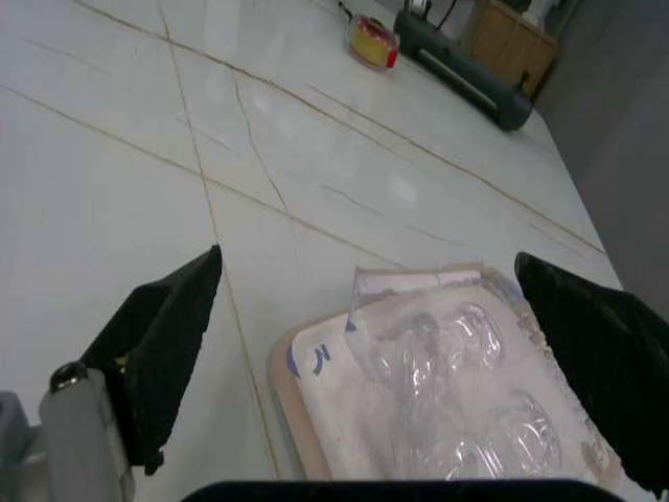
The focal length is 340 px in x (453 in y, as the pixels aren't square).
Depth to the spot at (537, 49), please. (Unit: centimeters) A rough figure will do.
around 171 centimeters
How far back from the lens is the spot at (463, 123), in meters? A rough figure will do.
around 0.43 meters
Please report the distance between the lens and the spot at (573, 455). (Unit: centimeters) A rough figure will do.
around 18 centimeters
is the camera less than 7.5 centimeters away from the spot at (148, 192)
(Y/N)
N
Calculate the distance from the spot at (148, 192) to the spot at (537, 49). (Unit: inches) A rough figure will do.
around 81 inches
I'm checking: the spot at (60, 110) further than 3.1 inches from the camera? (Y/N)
Y
